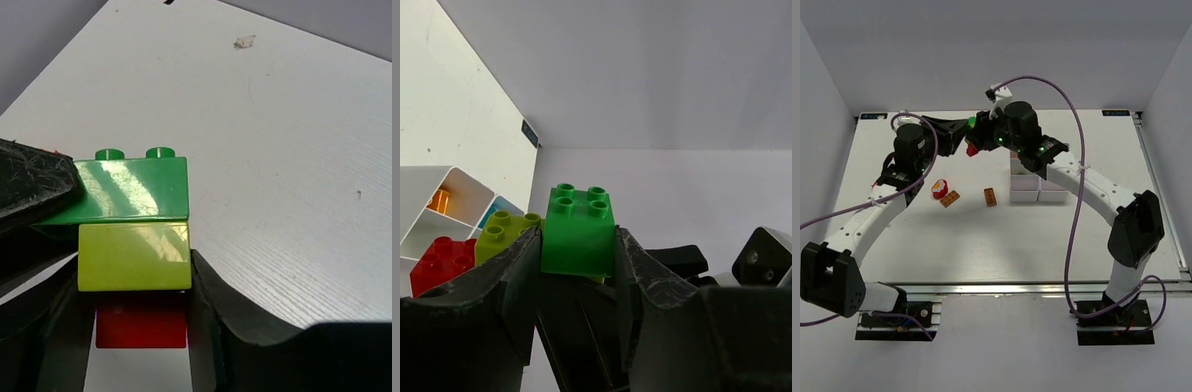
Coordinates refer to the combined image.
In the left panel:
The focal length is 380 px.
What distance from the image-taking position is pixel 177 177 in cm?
11.1

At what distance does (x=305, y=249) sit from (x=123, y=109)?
31.4 cm

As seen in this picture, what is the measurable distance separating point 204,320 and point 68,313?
34 millimetres

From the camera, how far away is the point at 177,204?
4.27 inches

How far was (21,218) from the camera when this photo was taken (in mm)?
98

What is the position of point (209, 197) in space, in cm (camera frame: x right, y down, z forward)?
(1.5, 0.3, 45.8)

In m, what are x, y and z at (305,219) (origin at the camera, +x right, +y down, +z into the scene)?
(0.118, 0.026, 0.425)

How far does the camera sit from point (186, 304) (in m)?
0.118

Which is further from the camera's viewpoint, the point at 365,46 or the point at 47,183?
the point at 365,46

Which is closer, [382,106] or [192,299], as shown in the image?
[192,299]

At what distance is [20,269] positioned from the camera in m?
0.130

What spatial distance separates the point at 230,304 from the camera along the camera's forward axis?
0.091 meters

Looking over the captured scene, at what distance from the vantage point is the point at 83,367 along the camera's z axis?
110 millimetres

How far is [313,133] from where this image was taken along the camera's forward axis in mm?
467

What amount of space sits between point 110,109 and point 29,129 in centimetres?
13.4

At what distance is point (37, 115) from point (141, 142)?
19.2cm

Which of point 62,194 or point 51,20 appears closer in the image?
point 62,194
